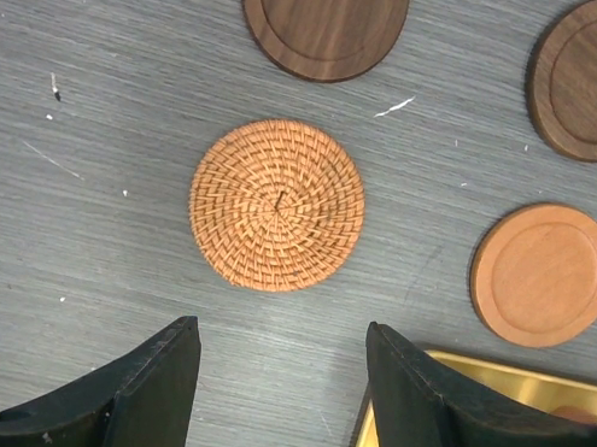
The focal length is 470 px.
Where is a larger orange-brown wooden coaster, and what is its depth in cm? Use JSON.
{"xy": [544, 265], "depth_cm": 28.6}
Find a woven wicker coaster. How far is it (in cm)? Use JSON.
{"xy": [276, 199], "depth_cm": 26.6}
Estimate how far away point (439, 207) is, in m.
0.280
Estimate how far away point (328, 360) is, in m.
0.294
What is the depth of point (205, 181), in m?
0.261
